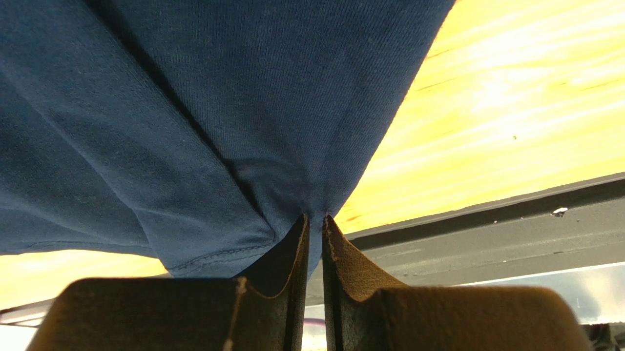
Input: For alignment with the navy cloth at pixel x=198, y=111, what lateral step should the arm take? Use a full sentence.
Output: Measured sideways from the fingers, the position of the navy cloth at pixel x=198, y=111 is 3.7 cm left.
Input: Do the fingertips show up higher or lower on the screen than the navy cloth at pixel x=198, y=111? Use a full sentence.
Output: The fingertips are lower in the picture.
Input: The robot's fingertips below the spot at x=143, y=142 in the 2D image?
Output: Yes.
